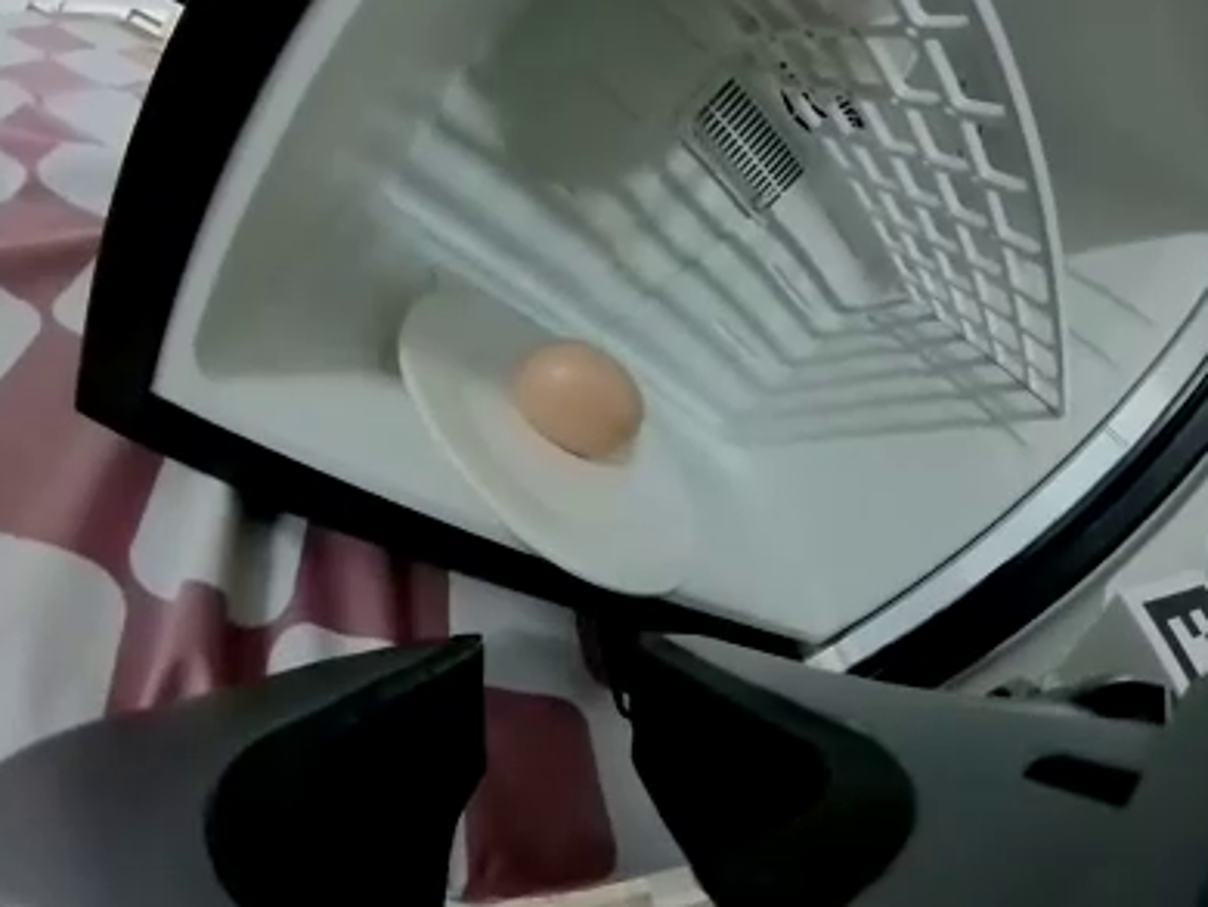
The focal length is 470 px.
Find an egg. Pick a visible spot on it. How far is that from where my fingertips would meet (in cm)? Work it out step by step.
Where the fingertips would meet: at (592, 632), depth ≈ 11.0 cm
Egg: at (577, 397), depth ≈ 16.6 cm
Ahead = object depth - fingertip depth = 16.6 - 11.0 = 5.6 cm
Right of the fingertips ≈ -0.2 cm
Down from the fingertips ≈ -6.0 cm
Total distance = sqrt(ahead^2 + right^2 + down^2) = sqrt(5.6^2 + (-0.2)^2 + (-6.0)^2) = 8.2 cm
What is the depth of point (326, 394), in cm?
12.5
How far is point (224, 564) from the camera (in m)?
0.11
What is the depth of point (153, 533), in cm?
10.8
